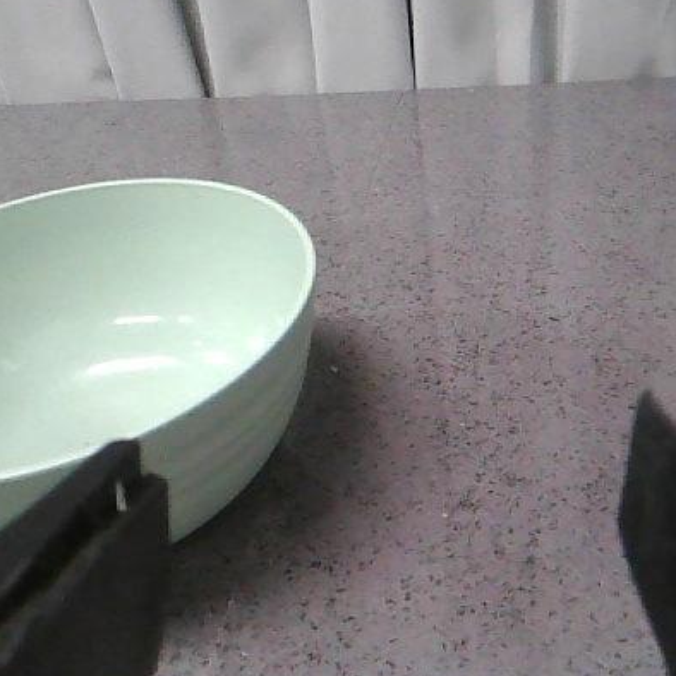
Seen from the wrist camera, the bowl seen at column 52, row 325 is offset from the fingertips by 159 mm left.
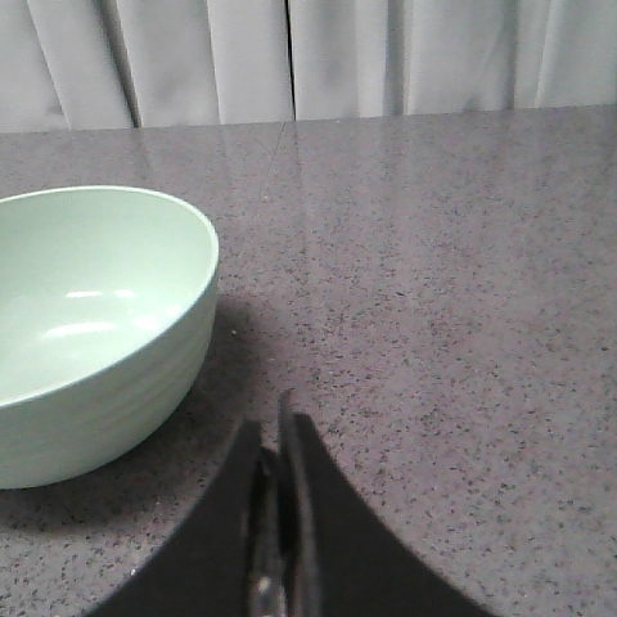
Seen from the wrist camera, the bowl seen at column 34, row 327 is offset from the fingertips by 151 mm left.
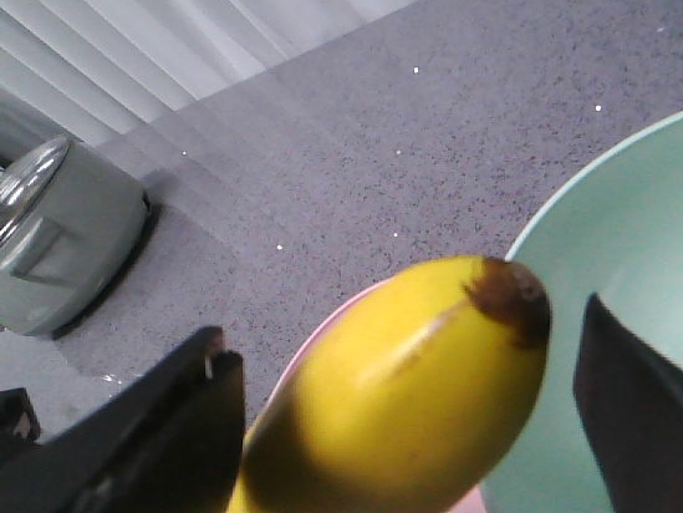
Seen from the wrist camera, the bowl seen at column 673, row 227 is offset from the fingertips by 116 mm right.
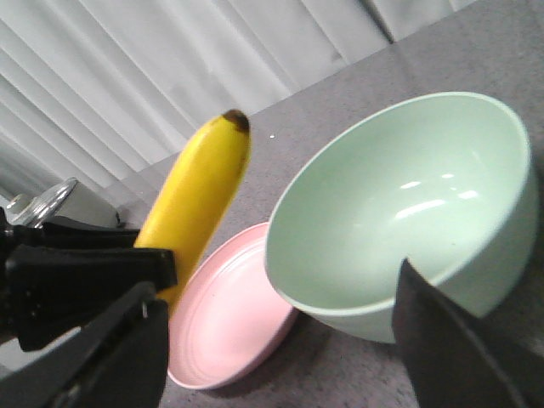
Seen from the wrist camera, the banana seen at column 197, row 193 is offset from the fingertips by 44 mm left.
